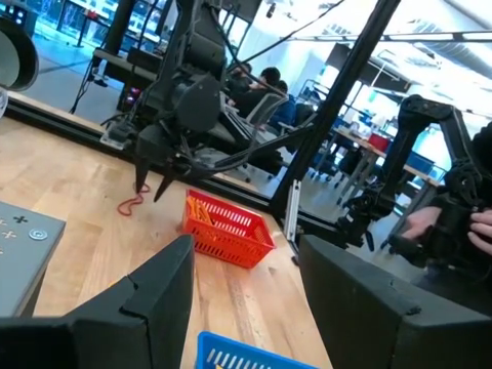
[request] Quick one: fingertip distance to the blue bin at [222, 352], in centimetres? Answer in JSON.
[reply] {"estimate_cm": 22.2}
